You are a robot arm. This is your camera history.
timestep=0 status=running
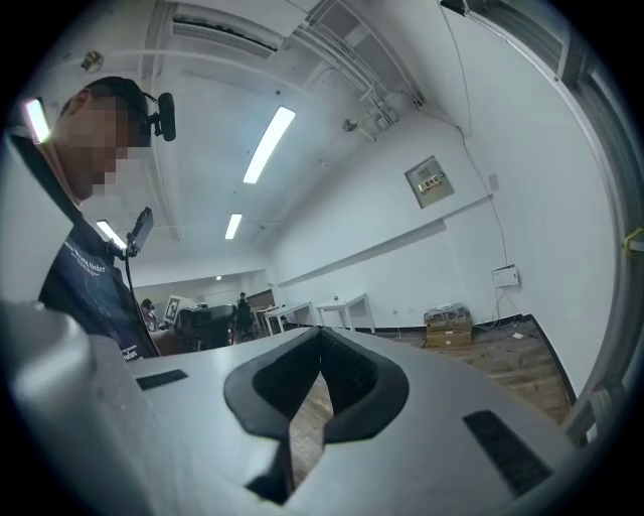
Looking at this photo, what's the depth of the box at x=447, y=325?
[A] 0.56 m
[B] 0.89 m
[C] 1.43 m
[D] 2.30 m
C
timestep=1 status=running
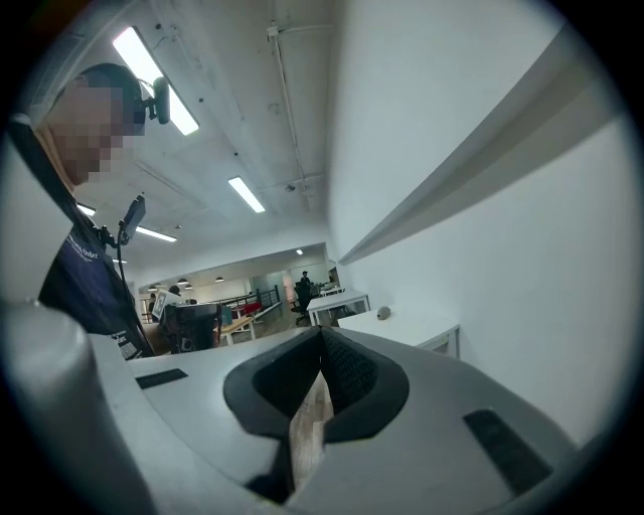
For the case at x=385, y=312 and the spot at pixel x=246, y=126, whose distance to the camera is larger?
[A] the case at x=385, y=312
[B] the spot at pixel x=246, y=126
B
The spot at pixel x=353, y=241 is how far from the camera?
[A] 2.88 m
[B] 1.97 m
B
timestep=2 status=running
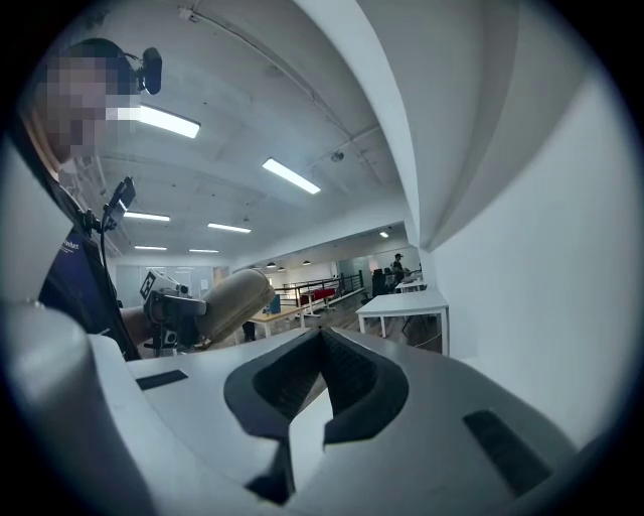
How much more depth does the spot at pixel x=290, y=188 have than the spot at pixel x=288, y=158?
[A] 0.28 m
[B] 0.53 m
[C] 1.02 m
C
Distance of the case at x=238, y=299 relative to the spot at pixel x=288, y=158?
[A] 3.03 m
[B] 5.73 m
A
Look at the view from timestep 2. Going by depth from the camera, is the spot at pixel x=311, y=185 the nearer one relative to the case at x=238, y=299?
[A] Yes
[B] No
B
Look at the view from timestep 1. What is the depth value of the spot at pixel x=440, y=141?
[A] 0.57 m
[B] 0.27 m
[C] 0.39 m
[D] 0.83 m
C
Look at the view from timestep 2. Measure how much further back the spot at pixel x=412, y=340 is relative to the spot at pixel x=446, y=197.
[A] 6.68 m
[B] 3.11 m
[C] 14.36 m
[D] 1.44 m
D
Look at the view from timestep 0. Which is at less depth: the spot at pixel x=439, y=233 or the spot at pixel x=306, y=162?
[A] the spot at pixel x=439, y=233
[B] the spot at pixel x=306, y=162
A
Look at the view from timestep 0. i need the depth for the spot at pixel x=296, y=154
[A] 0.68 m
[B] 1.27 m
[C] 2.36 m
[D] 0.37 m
C
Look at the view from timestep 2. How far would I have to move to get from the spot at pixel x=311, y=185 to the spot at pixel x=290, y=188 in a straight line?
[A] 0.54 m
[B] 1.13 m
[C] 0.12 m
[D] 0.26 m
B
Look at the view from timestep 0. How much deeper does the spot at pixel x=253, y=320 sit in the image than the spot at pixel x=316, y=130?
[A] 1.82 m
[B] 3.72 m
B
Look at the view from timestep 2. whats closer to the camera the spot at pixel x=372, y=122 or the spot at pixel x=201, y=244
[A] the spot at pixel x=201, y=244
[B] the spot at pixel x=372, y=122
B
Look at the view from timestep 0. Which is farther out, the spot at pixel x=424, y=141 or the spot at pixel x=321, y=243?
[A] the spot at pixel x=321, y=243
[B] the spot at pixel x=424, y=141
A
